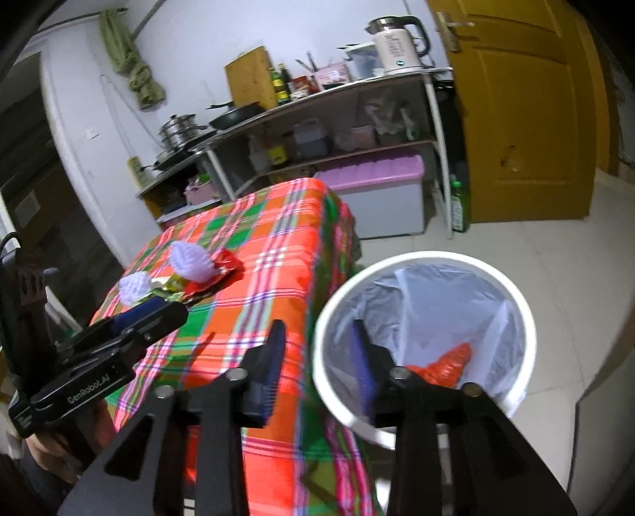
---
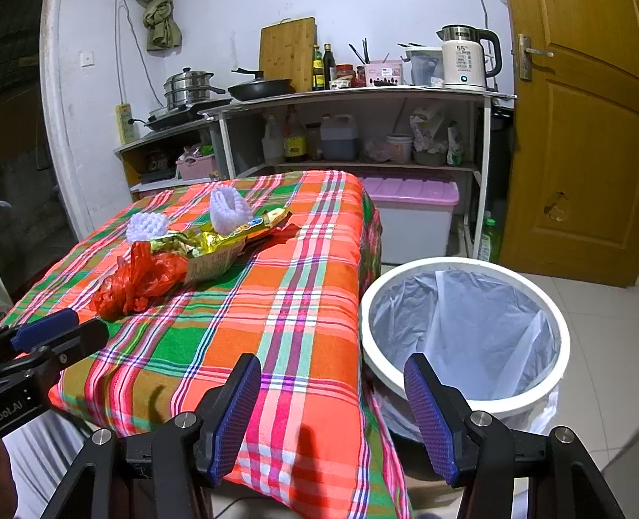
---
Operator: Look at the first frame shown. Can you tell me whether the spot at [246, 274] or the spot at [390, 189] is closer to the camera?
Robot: The spot at [246, 274].
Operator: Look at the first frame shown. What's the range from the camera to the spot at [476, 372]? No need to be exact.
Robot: 10 in.
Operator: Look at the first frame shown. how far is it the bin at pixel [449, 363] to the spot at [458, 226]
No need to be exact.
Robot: 34 in.
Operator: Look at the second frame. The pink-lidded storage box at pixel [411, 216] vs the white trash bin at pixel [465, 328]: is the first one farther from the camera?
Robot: Yes.
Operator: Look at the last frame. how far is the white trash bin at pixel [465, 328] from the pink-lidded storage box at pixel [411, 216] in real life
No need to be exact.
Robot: 30 in.
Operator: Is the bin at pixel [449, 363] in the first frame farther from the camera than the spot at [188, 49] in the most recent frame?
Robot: No.
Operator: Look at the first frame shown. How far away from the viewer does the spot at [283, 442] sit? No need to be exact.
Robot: 6 in.
